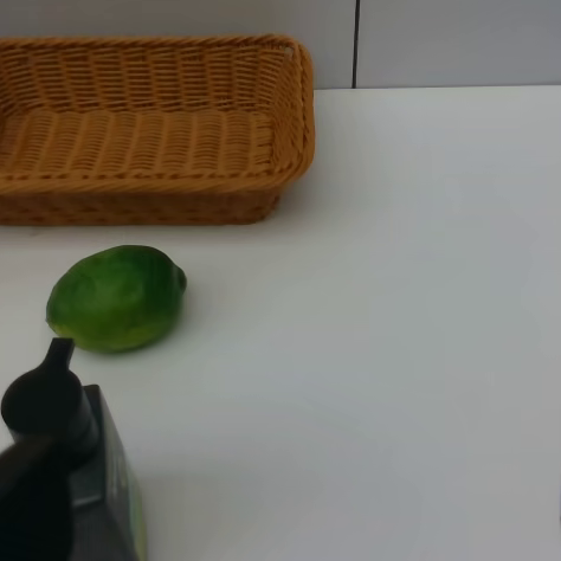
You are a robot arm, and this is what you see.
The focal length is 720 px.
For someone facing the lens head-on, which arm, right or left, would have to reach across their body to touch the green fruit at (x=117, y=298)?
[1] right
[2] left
2
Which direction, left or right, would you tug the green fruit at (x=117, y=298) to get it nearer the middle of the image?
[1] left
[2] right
2
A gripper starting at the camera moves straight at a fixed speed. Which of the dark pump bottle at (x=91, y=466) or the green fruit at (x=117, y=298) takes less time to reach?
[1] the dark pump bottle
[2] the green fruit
1
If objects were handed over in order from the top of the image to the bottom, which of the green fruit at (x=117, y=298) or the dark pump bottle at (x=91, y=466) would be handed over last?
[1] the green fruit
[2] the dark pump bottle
2
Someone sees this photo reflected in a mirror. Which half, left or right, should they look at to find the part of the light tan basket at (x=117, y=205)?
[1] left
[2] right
2
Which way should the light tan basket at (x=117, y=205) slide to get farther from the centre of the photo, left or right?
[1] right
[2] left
2
